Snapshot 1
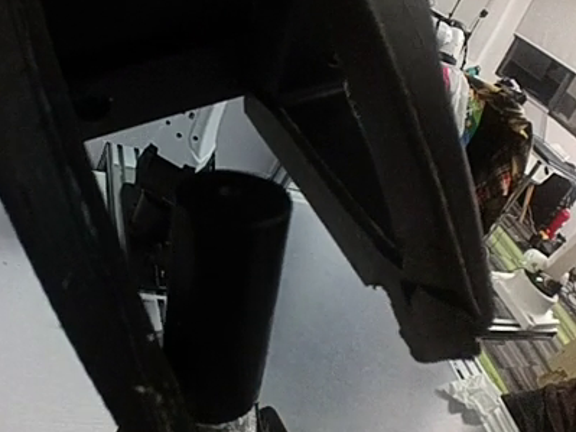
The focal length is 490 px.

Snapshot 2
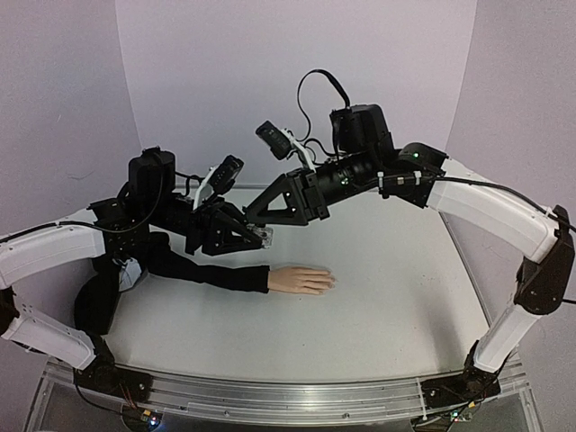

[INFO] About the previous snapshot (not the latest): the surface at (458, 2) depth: 430.9 cm.
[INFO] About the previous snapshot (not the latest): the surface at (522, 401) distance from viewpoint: 86.6 cm.
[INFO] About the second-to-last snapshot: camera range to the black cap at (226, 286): 5.8 cm.
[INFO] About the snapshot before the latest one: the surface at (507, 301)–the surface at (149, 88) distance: 100.5 cm.
